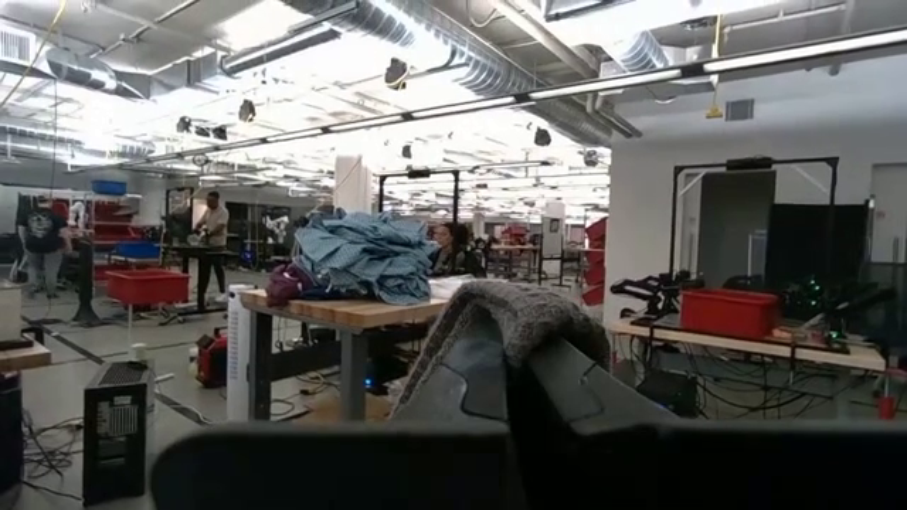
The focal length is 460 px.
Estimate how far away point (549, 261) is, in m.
6.075
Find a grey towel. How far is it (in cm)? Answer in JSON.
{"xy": [533, 312], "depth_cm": 9.3}
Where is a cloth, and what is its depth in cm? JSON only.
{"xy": [366, 250], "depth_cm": 176.0}
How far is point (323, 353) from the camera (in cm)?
218.7
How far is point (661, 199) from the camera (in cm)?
565.1
